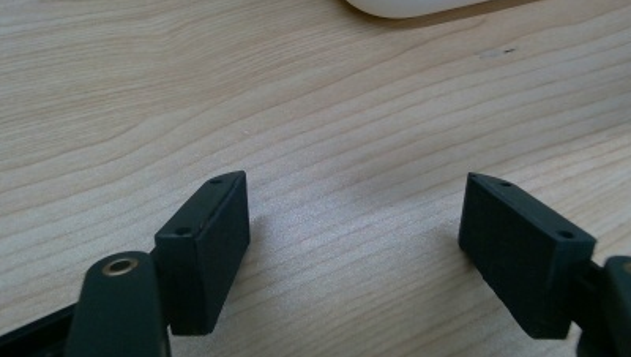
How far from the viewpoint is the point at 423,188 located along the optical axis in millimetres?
114

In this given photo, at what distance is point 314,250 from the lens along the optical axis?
4.09 inches

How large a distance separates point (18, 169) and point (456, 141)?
15.5 centimetres

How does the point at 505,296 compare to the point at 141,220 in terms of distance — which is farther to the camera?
the point at 141,220

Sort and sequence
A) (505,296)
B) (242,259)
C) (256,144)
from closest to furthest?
(505,296)
(242,259)
(256,144)

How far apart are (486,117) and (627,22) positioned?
0.096m

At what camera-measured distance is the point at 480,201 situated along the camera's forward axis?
8.1cm

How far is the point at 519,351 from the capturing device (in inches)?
3.52

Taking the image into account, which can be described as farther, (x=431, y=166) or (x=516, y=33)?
(x=516, y=33)

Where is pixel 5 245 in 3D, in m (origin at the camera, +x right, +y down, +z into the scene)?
(-0.095, 0.021, 0.106)

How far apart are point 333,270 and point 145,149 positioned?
79mm

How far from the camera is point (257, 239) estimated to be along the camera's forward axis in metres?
0.106

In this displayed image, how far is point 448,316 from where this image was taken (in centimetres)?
9.4

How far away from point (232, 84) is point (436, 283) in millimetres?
104

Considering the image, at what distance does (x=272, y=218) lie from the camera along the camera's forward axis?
109mm

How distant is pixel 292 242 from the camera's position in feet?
0.346

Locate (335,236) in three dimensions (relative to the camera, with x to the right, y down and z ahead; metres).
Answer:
(0.006, 0.018, 0.106)

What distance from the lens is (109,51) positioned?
0.483 feet

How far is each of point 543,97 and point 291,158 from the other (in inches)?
4.06

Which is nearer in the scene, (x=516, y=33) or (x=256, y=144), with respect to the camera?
(x=256, y=144)

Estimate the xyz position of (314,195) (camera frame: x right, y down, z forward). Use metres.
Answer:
(0.000, 0.005, 0.113)

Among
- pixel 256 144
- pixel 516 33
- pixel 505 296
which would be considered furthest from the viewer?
pixel 516 33

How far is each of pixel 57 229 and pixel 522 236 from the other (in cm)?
13.0
